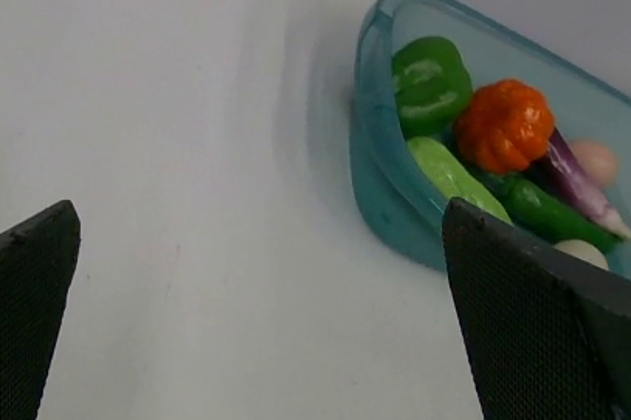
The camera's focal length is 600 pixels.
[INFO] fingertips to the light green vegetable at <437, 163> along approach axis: 17.6 cm
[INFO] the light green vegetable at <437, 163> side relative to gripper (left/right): Right
